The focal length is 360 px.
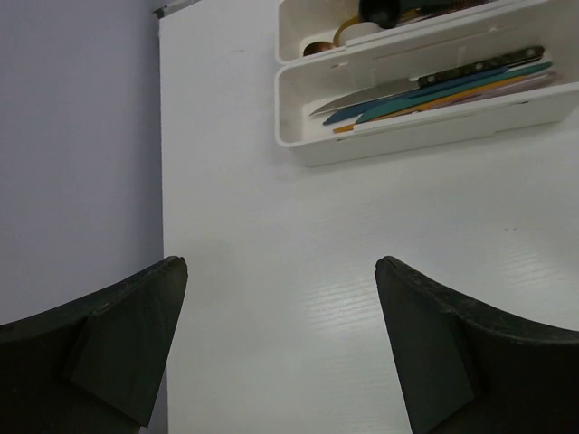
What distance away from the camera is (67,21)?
0.395 metres

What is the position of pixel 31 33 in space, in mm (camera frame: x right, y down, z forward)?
(-257, -186, 346)

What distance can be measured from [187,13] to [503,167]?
0.494 metres

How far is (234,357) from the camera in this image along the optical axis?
35.8cm

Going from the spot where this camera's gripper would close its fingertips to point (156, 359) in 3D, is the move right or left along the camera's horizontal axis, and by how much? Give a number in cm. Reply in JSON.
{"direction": "left", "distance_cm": 4.0}

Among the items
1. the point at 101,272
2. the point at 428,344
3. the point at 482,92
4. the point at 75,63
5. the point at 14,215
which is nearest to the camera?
the point at 428,344

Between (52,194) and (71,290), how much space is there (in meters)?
0.092

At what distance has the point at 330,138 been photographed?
1.085 feet

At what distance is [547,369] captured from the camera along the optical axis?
0.160ft

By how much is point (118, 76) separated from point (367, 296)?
41.5cm

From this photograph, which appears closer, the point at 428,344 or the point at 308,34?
the point at 428,344

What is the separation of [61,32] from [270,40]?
0.241 m

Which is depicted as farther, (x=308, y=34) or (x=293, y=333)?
(x=308, y=34)

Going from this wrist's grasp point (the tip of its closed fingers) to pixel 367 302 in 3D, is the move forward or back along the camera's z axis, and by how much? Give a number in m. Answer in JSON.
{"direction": "forward", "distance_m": 0.184}

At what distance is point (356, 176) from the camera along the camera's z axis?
376 mm

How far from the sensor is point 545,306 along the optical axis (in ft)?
0.939

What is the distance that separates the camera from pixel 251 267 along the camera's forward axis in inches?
15.10

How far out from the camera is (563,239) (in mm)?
297

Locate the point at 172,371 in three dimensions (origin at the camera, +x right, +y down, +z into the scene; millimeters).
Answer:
(-128, 159, 375)

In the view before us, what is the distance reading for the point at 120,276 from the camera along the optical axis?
0.394 metres

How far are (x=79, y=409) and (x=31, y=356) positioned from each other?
0.022 meters

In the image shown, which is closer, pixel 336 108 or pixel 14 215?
pixel 14 215

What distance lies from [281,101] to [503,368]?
1.146 feet

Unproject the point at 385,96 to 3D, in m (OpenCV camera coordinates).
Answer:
(0.102, -0.138, 0.386)

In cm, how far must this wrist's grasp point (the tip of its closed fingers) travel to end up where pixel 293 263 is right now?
22.2

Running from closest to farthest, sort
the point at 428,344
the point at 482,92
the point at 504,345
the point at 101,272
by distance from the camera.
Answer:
the point at 504,345
the point at 428,344
the point at 482,92
the point at 101,272

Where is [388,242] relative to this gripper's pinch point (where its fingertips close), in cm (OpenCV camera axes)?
(9.9, 0.4, 19.5)
